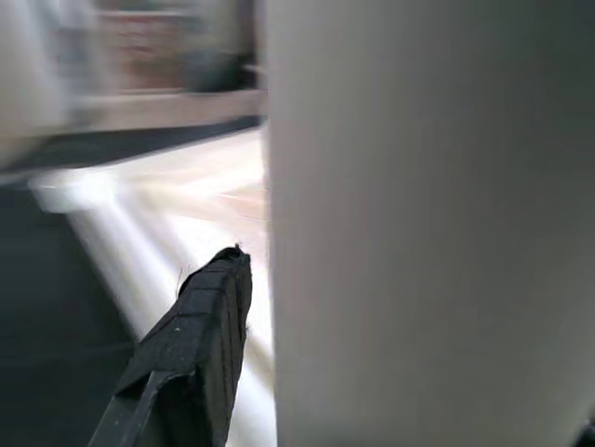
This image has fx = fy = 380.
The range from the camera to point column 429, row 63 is 1.4 in.
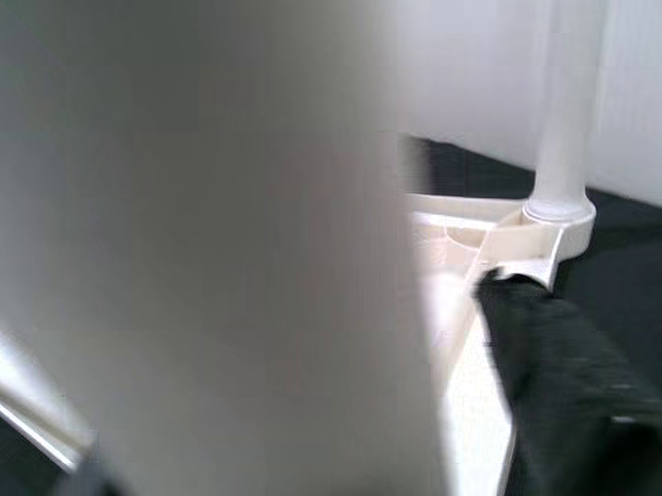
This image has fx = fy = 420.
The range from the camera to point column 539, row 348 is 2.7 in.
